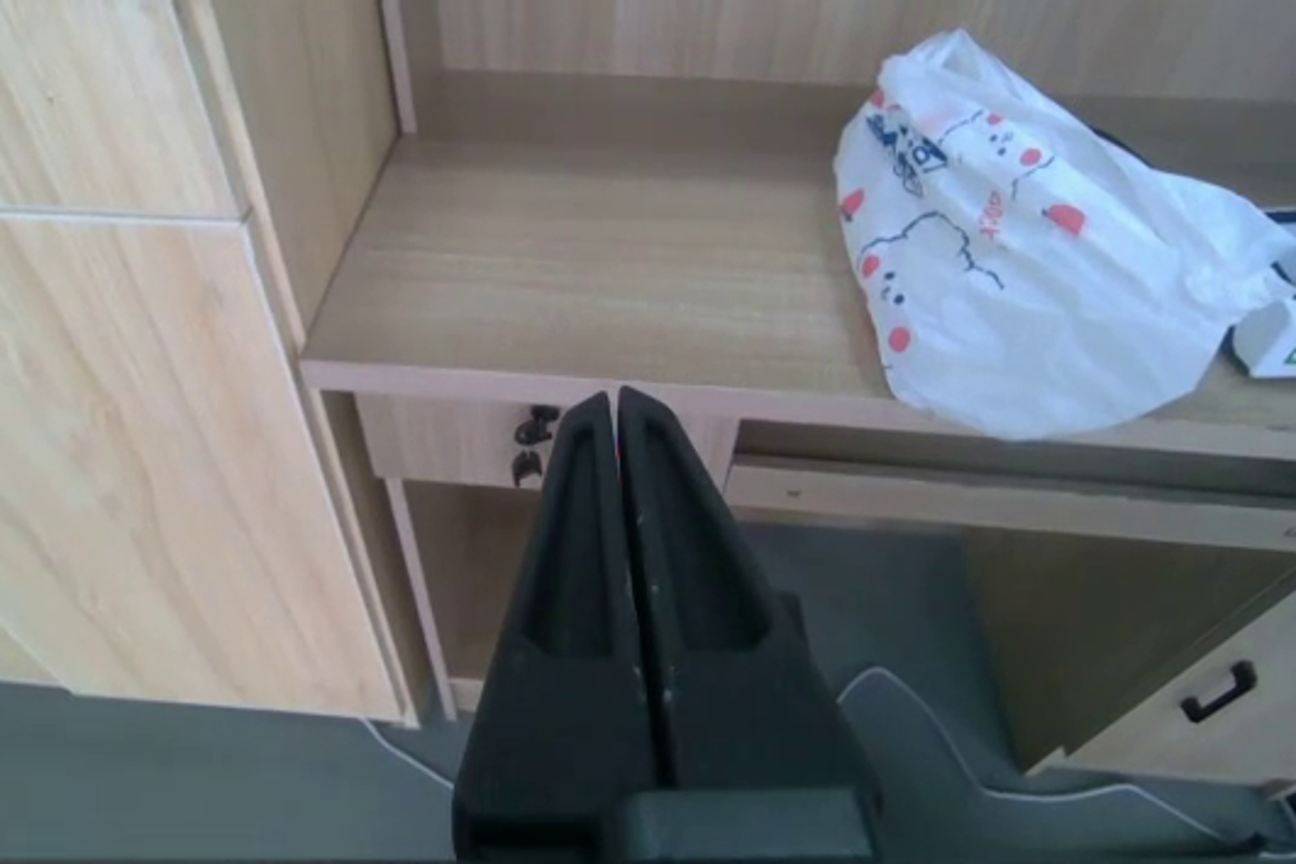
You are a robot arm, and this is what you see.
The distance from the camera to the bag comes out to 431mm.
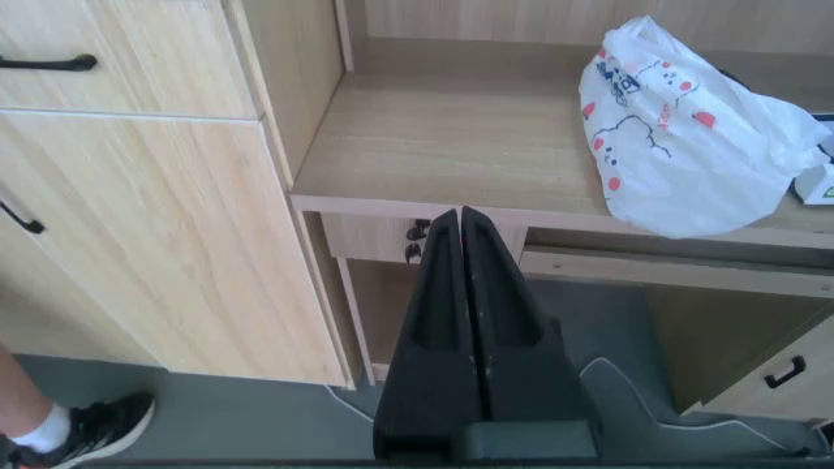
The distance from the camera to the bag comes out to 424mm.
